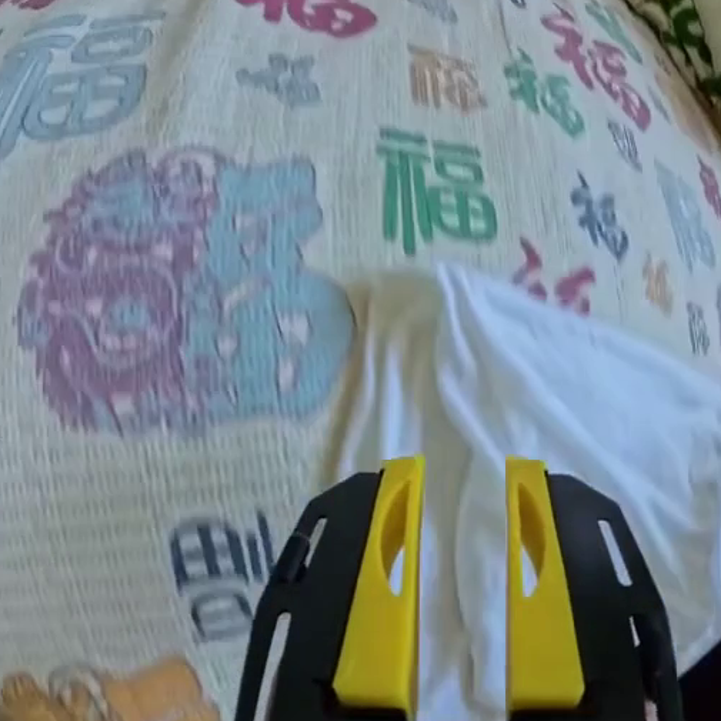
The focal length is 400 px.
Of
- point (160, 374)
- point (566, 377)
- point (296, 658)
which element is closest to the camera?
point (296, 658)

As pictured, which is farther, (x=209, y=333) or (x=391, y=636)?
(x=209, y=333)

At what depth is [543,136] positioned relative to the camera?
0.944 feet

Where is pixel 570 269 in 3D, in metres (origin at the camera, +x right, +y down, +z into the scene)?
(0.148, -0.073, 0.266)

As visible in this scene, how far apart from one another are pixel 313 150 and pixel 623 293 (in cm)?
25.5

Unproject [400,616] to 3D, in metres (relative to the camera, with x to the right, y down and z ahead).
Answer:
(0.006, 0.047, 0.065)

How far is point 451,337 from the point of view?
225mm

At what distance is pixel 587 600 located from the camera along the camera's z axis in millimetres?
58

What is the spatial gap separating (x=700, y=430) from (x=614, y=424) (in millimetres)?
147

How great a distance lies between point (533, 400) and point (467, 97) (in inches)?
9.21

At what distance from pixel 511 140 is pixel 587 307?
14.2cm

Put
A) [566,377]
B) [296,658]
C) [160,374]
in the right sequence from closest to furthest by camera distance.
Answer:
[296,658] → [160,374] → [566,377]

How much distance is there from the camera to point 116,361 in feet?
0.568

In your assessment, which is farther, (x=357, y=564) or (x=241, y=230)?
(x=241, y=230)

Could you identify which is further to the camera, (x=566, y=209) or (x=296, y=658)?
(x=566, y=209)

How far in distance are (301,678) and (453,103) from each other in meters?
0.331

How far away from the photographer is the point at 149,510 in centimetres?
16.6

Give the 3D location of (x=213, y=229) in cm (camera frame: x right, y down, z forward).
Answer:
(-7.6, -6.7, 19.9)

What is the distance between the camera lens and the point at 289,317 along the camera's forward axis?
0.201 meters

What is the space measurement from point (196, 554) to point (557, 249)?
11.55 inches

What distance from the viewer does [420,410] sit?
21.1cm

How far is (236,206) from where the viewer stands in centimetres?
20.5

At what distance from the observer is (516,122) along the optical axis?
0.282 meters
